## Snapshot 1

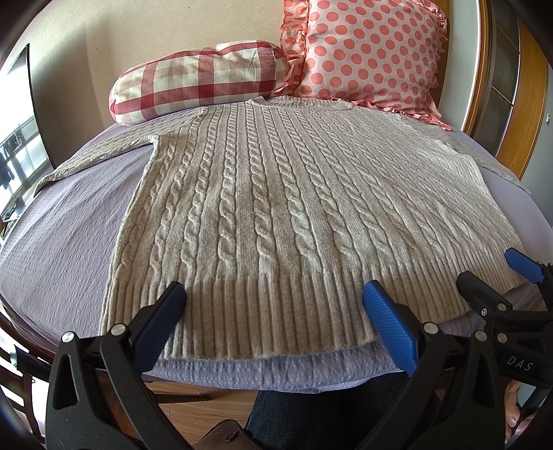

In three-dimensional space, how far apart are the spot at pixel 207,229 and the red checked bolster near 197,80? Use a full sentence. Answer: The distance from the spot at pixel 207,229 to the red checked bolster near 197,80 is 383 millimeters.
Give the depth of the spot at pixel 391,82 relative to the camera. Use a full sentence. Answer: Relative to the camera, the spot at pixel 391,82 sits at a depth of 382 millimeters.
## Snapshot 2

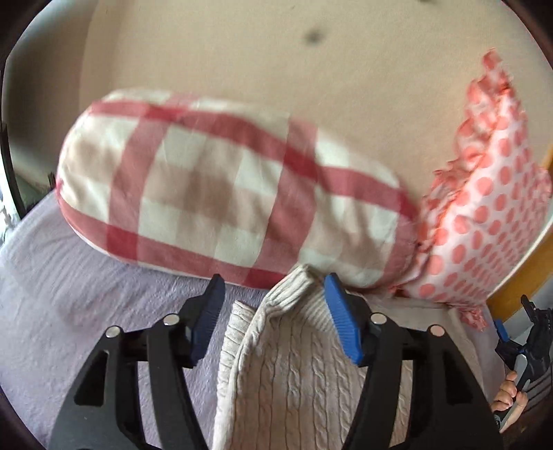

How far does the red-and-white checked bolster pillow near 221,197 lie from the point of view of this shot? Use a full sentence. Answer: Seen from the camera, the red-and-white checked bolster pillow near 221,197 lies at a depth of 158 millimeters.
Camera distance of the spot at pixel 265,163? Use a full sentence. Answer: The range from the camera to the spot at pixel 265,163 is 167 millimeters.
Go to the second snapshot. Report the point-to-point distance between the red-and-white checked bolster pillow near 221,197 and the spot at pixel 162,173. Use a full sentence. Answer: From the red-and-white checked bolster pillow near 221,197 to the spot at pixel 162,173 it is 51 millimeters.
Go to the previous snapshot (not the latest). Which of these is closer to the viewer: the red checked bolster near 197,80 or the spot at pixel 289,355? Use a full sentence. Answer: Weighing the red checked bolster near 197,80 against the spot at pixel 289,355 for camera distance, the nearer is the spot at pixel 289,355.
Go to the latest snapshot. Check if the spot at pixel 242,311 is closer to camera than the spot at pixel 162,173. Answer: no
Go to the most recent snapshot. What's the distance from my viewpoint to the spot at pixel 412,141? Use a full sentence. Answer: The spot at pixel 412,141 sits 253 millimeters from the camera.
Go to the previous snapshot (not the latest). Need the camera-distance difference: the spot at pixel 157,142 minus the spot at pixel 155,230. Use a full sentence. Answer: Relative to the camera, the spot at pixel 157,142 is deeper than the spot at pixel 155,230 by 95 millimeters.
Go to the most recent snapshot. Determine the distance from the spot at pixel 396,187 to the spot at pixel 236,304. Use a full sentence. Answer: A straight line from the spot at pixel 396,187 to the spot at pixel 236,304 would be 206 millimeters long.
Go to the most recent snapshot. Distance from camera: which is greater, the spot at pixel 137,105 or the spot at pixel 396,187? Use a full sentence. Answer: Of the pair the spot at pixel 137,105 and the spot at pixel 396,187, the one farther out is the spot at pixel 396,187.
